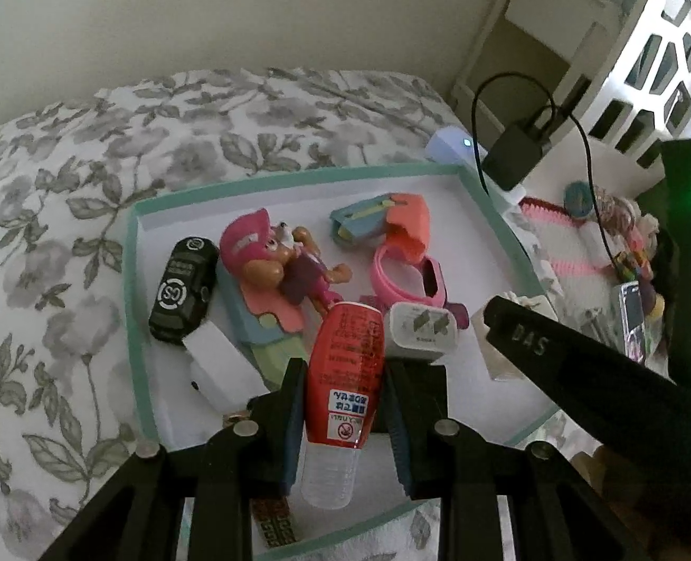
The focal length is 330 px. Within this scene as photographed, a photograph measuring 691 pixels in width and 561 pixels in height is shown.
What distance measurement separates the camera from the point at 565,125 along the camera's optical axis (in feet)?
0.882

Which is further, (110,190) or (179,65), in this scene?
(179,65)

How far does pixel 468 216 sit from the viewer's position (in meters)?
0.292

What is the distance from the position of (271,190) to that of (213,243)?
0.063m

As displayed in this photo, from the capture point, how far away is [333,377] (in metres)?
0.107

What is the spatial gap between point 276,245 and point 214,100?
256mm

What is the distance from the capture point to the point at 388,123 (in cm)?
34.8

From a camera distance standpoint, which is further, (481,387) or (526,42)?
(526,42)

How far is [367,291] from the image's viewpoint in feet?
0.746

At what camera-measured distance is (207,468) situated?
6.1 centimetres

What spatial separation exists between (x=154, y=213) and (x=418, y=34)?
48.0cm

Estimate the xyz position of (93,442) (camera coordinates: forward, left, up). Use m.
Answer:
(0.136, 0.155, -0.099)

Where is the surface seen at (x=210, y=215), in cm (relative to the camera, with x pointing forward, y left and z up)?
(22.5, 10.1, 4.9)

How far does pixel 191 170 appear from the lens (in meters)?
0.248

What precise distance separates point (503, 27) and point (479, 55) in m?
0.077

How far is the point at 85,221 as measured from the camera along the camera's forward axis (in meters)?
0.202

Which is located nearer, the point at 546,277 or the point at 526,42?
the point at 546,277

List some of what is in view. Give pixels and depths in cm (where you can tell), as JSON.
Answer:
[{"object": "grey floral cloth", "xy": [26, 217]}, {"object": "black toy car", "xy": [182, 281], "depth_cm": 17.0}, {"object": "pink watch band", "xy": [410, 281]}, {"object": "red-labelled clear bottle", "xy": [345, 381]}, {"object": "pink toy dog", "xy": [279, 266], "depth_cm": 17.1}, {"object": "teal-rimmed white tray", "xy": [131, 322], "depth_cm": 15.7}]
